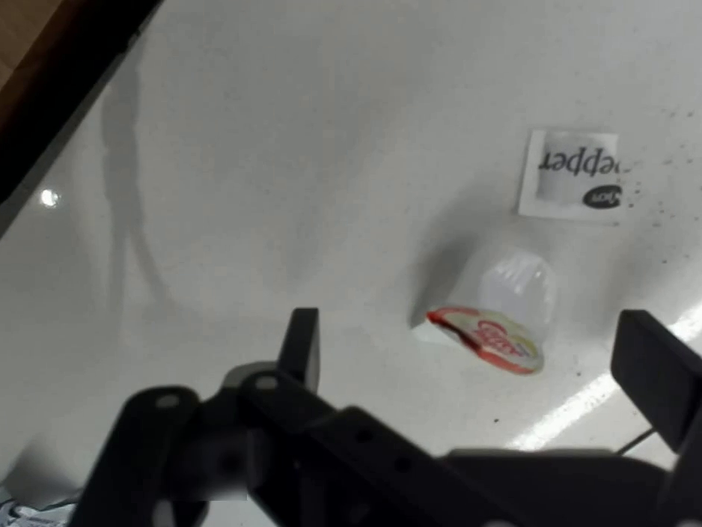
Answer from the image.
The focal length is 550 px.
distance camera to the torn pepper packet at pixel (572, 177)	162 millimetres.
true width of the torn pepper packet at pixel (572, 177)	28 millimetres.
